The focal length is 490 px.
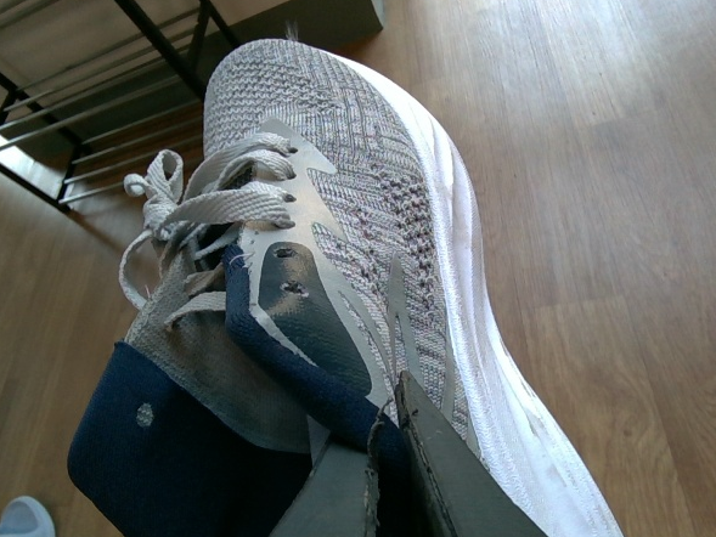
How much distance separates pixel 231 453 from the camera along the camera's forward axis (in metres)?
0.11

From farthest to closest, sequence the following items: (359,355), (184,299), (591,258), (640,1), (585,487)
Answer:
(640,1) → (591,258) → (585,487) → (184,299) → (359,355)

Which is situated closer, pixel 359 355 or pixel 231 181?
pixel 359 355

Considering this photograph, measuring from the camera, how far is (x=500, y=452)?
130mm

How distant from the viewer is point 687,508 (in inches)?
18.15

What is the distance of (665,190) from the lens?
609mm

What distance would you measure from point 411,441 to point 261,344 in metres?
0.03

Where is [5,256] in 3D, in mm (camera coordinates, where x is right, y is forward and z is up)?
(-855, 1144, 28)

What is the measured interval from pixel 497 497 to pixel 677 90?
0.78 meters

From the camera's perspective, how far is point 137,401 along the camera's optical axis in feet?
0.34

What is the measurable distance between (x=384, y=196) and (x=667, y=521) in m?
0.51

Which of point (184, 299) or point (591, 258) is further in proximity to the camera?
point (591, 258)

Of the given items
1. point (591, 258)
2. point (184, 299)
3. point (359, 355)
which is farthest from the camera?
point (591, 258)

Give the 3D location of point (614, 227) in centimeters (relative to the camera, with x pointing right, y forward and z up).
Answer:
(32.0, 60.9, 5.1)

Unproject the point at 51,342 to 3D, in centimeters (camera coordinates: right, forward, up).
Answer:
(-60.1, 92.4, -14.4)

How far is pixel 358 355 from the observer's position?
3.30 inches

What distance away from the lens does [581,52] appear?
0.76 metres

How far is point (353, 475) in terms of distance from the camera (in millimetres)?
67

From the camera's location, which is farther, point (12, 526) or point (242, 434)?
point (12, 526)

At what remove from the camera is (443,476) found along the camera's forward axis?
0.224ft

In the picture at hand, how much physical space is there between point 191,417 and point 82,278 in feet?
3.38

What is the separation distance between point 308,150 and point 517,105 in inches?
27.30

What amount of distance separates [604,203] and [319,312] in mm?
638
